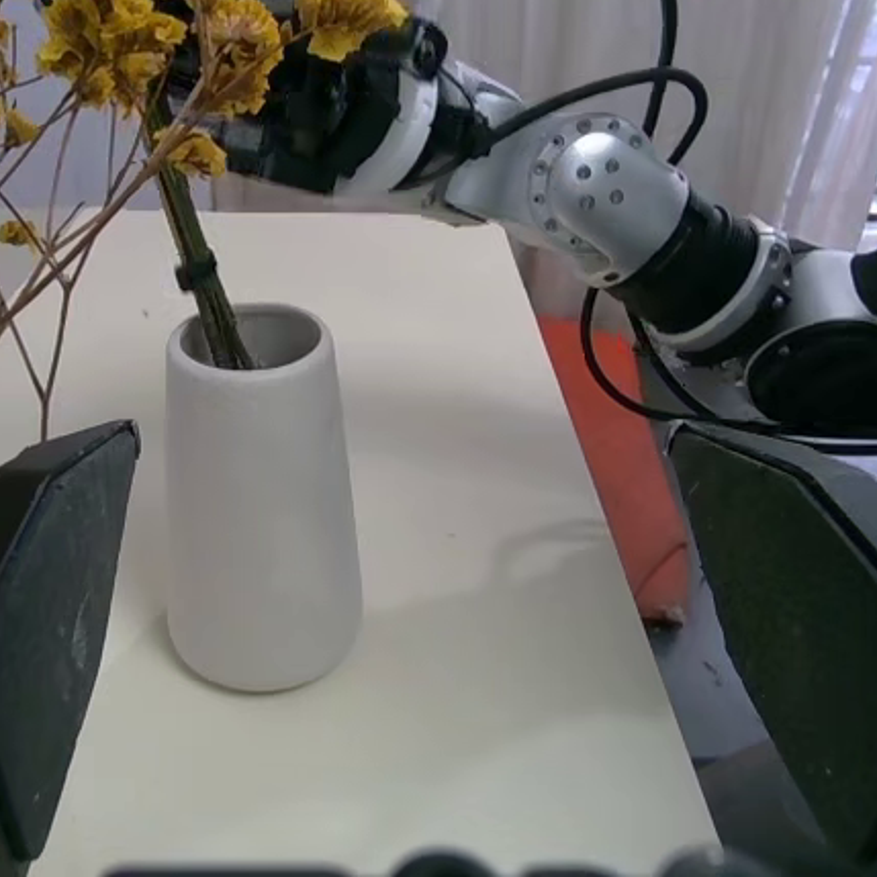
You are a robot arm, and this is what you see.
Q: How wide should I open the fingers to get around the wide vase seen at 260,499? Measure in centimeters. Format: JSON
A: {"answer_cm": 6.9}
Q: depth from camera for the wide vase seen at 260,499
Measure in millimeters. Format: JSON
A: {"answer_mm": 285}
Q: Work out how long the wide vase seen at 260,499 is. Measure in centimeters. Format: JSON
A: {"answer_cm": 15.2}
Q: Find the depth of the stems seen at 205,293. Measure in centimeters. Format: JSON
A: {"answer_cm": 27.4}
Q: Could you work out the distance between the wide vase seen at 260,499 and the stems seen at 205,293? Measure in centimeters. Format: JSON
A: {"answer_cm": 7.5}
